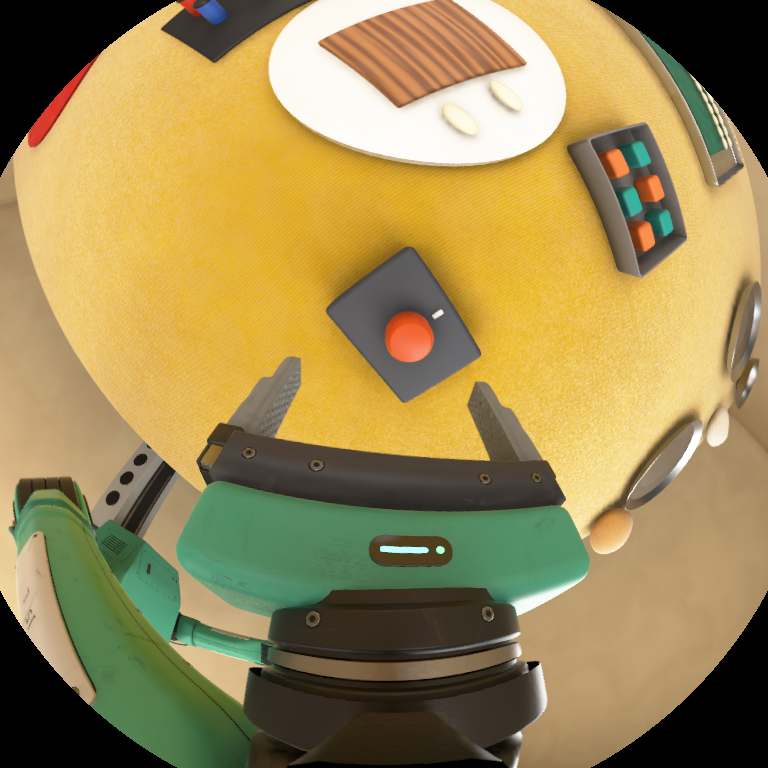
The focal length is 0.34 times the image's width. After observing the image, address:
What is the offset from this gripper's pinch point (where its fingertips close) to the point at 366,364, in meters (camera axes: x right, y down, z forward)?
(-0.023, -0.022, 0.142)

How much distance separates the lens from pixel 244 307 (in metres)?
0.270

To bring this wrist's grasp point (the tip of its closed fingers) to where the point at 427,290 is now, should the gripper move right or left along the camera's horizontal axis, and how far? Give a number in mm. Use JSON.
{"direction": "right", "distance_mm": 36}

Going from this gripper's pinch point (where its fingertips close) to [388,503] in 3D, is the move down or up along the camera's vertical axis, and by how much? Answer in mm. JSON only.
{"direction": "down", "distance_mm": 31}

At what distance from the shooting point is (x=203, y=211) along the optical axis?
8.16 inches

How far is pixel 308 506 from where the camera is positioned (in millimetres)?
57

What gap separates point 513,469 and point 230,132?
15.27 inches

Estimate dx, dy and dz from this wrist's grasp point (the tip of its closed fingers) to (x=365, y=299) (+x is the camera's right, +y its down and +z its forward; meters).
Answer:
(-0.019, -0.074, 0.061)

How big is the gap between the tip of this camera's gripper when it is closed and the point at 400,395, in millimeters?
112

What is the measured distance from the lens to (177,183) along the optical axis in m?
0.182

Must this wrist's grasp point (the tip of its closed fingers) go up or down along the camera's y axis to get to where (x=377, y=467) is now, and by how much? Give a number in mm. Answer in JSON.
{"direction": "down", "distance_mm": 25}

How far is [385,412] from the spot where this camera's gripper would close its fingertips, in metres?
0.180

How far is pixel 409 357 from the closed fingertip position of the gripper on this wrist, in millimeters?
65

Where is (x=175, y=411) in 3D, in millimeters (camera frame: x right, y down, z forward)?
(-355, 47, 348)

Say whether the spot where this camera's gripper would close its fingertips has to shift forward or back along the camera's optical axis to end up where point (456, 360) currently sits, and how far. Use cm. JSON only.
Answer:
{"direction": "forward", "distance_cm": 9.0}

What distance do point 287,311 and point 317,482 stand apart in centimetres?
25.2

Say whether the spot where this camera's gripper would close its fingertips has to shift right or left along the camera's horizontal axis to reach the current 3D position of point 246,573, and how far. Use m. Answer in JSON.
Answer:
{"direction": "left", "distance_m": 0.031}

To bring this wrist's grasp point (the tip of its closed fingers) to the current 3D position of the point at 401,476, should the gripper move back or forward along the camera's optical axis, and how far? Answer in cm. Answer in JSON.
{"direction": "back", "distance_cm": 9.4}

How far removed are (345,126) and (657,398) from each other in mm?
688

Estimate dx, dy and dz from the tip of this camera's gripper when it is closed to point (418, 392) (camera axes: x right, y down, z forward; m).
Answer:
(0.033, 0.010, 0.108)
